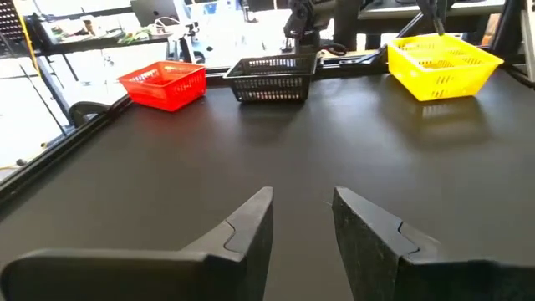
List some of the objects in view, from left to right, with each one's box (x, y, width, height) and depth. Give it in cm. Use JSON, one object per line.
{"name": "red plastic basket", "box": [119, 61, 87, 50], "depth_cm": 46.3}
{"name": "black plastic basket", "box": [224, 54, 92, 48], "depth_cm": 44.4}
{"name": "yellow plastic basket", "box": [388, 34, 115, 67], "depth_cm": 50.6}

